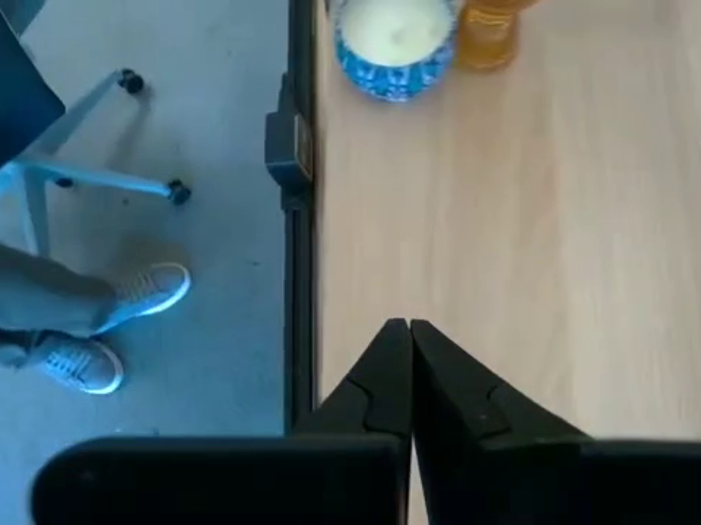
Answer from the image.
Input: how far between pixel [275, 70] and pixel [178, 107]
[A] 0.45m
[B] 0.18m
[C] 0.28m
[D] 0.11m
Output: C
Input: Can you tell how far pixel [216, 76] is from the camera?
[A] 0.22m
[B] 0.40m
[C] 0.73m
[D] 1.32m
Output: D
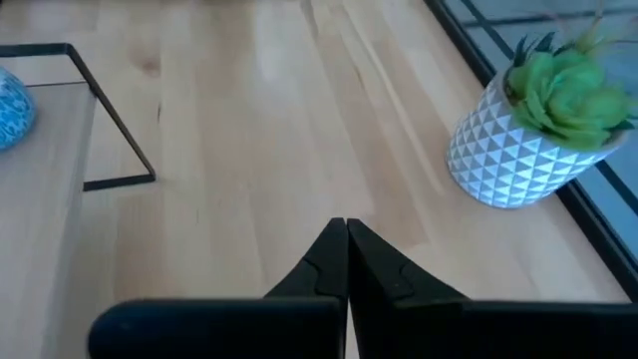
Input: how far between pixel [165, 255] and pixel [303, 249]
[A] 0.14m
[B] 0.07m
Output: A
Input: Can you tell how far pixel [58, 234] is from the camera?
[A] 0.61m
[B] 0.19m
[C] 0.34m
[D] 1.09m
Output: B
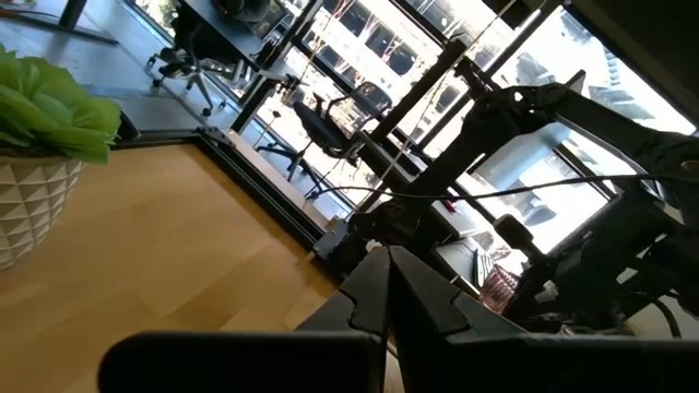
Input: how far between pixel [376, 48] and pixel [348, 321]
[A] 3.48m
[B] 1.79m
Output: A
Input: Can you tell how far pixel [86, 347] is from the camera?
[A] 0.44m
[B] 0.29m
Output: B
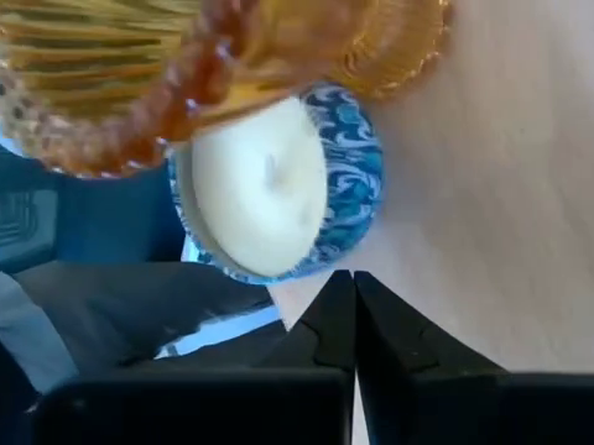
Input: how far between pixel [566, 267] and pixel [332, 249]
[A] 0.06m
[B] 0.27m
[C] 0.13m
Output: A
Input: Can you tell how far pixel [566, 267] is from the camera?
[A] 0.10m
[B] 0.06m
Output: A
